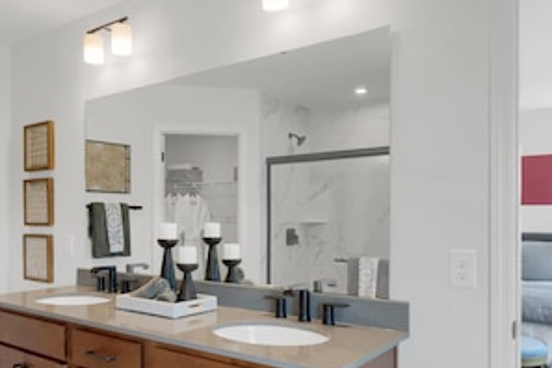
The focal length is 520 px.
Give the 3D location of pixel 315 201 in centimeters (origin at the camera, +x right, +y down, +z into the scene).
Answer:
(15, 8, 210)

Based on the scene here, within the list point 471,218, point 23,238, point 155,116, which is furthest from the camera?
point 23,238

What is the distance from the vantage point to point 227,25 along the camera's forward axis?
2.33 meters

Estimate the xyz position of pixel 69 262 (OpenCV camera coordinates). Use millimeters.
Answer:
(-1223, 468, 2910)

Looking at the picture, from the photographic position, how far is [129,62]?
271cm

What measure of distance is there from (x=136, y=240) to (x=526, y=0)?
8.27ft

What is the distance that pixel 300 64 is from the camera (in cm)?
212

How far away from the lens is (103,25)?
2817mm

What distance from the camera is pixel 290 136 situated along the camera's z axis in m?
2.16

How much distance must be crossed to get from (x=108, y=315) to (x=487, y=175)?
4.90 feet

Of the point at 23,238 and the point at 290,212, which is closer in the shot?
the point at 290,212

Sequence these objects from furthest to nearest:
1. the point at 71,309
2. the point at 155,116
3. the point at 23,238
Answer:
the point at 23,238
the point at 155,116
the point at 71,309

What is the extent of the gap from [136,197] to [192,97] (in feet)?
2.00

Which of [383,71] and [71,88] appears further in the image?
[71,88]

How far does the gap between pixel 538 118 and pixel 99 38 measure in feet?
16.1

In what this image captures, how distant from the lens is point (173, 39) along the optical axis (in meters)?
2.53

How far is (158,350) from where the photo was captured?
5.57ft

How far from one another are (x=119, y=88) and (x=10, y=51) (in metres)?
1.20

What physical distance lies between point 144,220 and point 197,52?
2.85 feet

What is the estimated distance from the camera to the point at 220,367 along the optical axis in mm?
1546

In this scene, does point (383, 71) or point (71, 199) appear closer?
point (383, 71)

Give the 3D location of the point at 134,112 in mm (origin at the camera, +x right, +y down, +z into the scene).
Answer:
(-744, -367, 2655)

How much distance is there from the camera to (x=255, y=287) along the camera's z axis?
2.20 meters
